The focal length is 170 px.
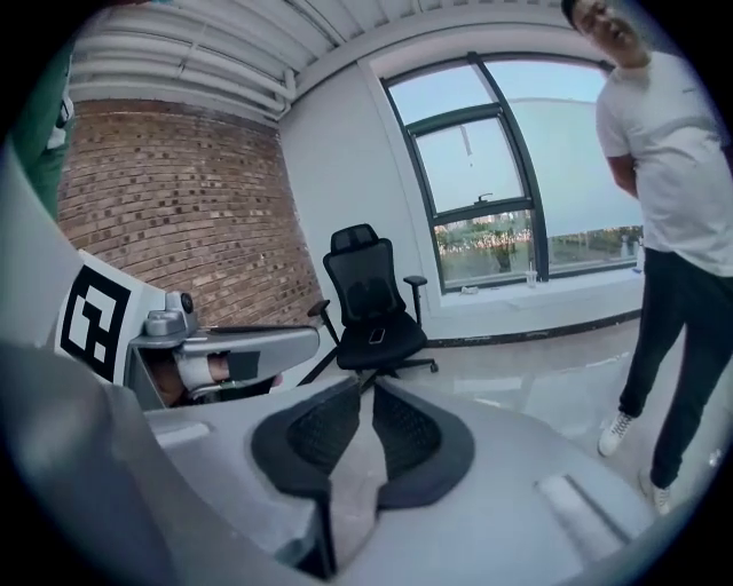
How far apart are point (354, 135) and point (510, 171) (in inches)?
50.73

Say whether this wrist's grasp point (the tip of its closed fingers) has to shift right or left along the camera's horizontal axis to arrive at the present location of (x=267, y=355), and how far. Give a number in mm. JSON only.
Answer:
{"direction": "left", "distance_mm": 67}

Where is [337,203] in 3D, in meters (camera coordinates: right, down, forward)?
(-0.266, -0.768, 1.361)

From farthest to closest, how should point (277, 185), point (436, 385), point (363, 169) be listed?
point (277, 185) → point (363, 169) → point (436, 385)

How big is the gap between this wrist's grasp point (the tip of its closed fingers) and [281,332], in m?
0.071

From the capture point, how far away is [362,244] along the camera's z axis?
48.08 inches

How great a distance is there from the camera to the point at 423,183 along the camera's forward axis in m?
1.271

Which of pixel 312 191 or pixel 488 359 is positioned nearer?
pixel 488 359

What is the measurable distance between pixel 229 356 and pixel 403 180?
137.4cm

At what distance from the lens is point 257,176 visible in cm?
113.3

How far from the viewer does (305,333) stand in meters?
0.140

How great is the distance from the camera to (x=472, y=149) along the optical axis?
1030 mm

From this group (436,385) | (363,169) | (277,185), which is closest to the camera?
(436,385)

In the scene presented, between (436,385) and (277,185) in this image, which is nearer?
(436,385)

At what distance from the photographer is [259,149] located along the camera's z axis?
1127mm

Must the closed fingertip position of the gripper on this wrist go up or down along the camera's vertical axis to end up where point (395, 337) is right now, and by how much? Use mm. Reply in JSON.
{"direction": "down", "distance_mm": 199}

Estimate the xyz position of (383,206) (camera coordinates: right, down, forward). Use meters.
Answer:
(0.112, -0.662, 1.234)

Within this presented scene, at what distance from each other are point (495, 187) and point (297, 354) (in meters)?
1.694

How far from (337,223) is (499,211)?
136.9 cm

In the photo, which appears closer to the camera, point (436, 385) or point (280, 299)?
point (436, 385)

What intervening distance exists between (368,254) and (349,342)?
62.1cm

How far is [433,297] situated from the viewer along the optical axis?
4.247ft

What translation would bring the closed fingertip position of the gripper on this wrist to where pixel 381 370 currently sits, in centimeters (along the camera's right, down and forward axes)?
(10.2, 49.3, 104.6)

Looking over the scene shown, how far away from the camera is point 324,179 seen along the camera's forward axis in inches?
52.19

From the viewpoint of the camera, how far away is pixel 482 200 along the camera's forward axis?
3.788 ft

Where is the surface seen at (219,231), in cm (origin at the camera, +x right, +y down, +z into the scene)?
(-98.5, -40.5, 89.4)

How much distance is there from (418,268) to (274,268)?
114.0 centimetres
